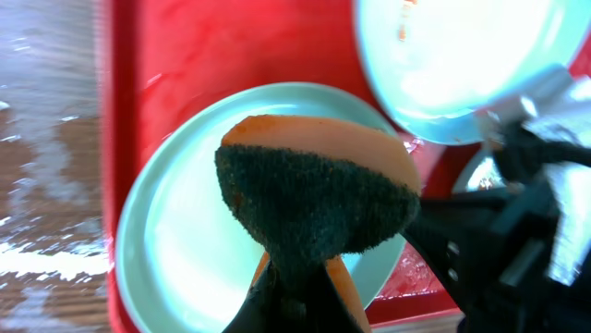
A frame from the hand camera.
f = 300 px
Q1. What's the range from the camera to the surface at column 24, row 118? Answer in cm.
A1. 14.4 cm

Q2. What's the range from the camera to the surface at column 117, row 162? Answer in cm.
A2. 15.6 cm

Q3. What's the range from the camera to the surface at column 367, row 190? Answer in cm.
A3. 6.6 cm

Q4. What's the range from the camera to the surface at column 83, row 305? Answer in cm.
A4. 17.8 cm

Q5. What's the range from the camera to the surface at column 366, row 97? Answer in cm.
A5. 20.0 cm

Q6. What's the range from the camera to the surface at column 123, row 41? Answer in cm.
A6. 14.6 cm

